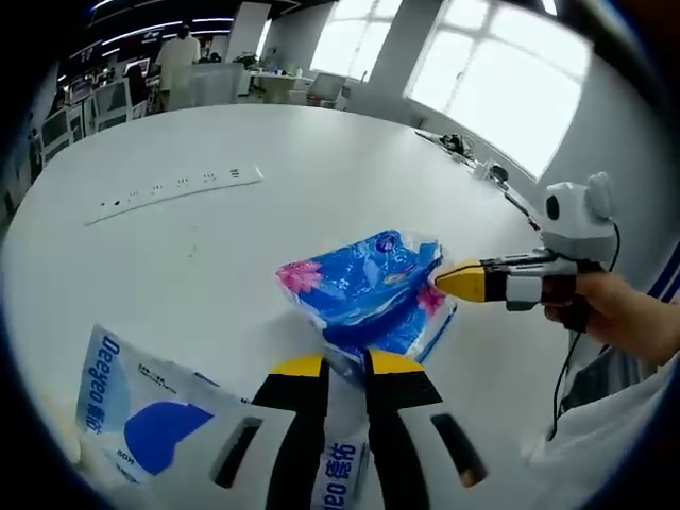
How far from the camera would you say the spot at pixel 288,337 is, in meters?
0.165 meters
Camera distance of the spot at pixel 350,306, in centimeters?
13.2 centimeters
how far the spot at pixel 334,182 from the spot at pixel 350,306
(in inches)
10.7 inches
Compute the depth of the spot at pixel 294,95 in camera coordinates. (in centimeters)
223.5 centimeters
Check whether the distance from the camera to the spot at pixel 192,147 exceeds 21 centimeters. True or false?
true
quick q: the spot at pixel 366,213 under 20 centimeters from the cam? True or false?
false
